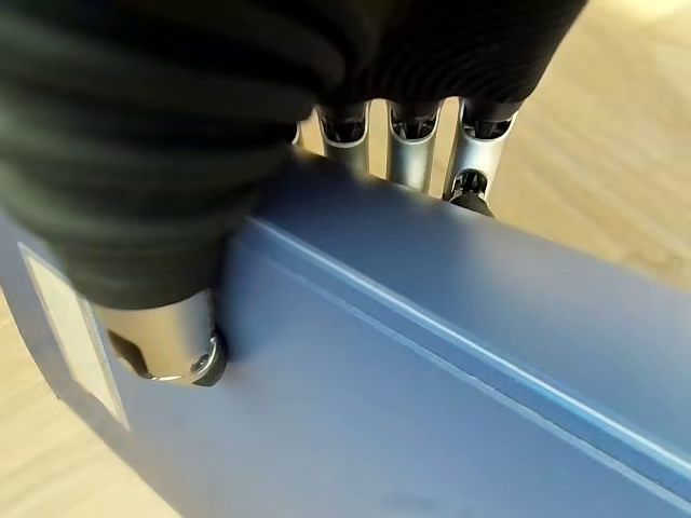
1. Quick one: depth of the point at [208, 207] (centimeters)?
6.3 cm
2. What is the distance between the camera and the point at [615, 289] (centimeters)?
7.5 cm
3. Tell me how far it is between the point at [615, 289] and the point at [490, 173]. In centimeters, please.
5.3 cm
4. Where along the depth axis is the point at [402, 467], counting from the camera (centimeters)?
7.8 cm
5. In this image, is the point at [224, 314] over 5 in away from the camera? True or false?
False
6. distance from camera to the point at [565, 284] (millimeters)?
75 mm
